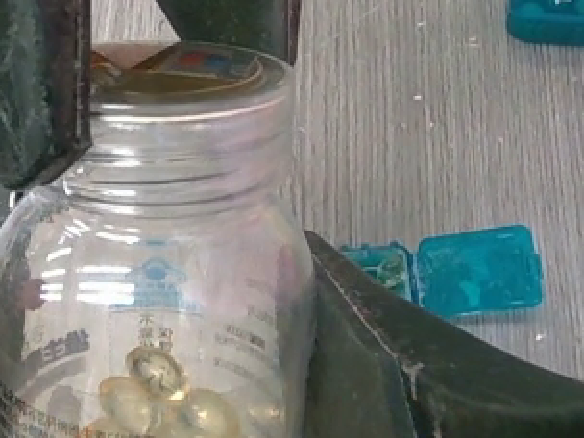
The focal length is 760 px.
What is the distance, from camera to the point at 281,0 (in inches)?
4.30

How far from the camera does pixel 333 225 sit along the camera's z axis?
31.4 centimetres

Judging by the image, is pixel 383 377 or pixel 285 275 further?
pixel 285 275

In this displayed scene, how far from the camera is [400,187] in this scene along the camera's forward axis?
0.316 metres

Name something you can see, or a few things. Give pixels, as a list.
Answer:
- clear pill bottle (150, 377)

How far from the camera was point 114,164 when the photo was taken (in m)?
0.092

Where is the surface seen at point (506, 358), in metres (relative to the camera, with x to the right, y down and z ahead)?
(0.023, 0.015, 0.090)

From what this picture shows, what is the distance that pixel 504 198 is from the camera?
0.310 meters

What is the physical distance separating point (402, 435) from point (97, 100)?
2.00 inches

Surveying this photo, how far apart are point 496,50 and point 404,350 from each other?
26.3 centimetres

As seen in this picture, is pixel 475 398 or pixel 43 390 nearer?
pixel 475 398

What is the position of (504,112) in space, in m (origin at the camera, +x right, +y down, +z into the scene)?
(0.084, -0.044, 0.319)

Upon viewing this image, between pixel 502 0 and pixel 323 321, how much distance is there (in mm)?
259

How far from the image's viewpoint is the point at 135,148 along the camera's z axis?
0.300 feet

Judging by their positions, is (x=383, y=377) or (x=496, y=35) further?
(x=496, y=35)

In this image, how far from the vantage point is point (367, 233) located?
1.023 feet

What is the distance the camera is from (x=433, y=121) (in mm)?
321
